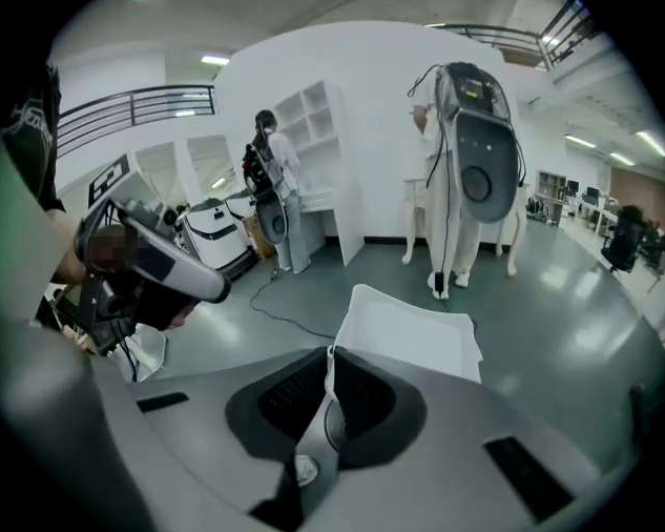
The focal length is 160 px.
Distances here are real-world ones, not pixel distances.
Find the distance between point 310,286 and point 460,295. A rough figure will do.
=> about 4 ft
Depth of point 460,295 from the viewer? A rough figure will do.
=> about 3 ft
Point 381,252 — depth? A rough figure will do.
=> about 5 ft
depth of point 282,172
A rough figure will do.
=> about 4 ft
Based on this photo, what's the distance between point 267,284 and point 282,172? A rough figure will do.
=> about 4 ft
